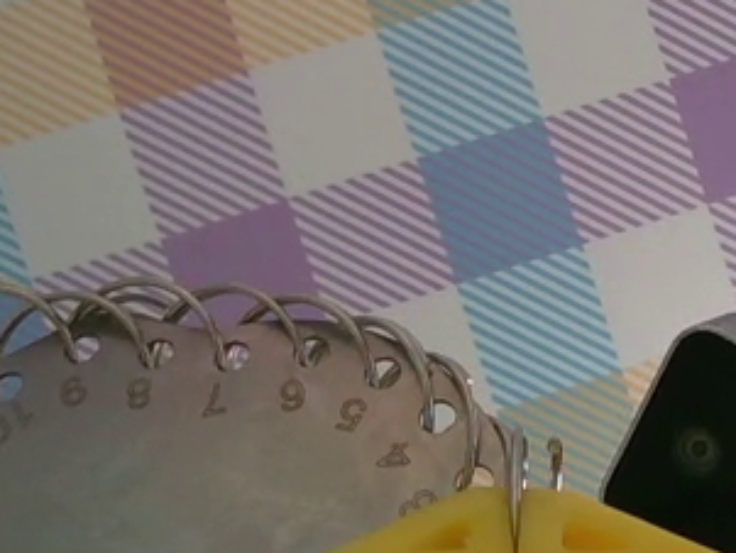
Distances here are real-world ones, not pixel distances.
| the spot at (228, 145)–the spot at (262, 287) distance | 9.6 centimeters |
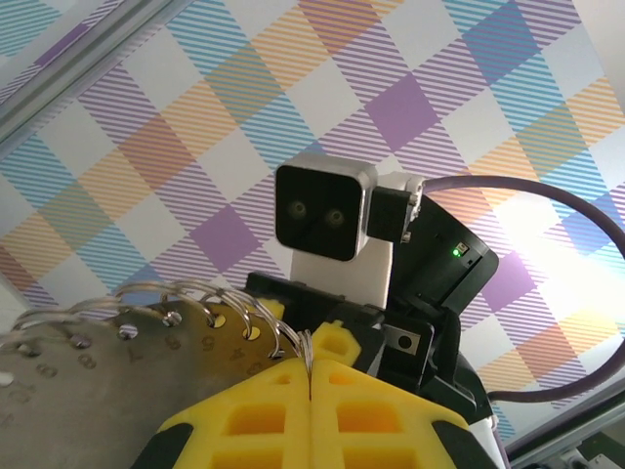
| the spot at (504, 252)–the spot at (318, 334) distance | 61.8 centimeters |
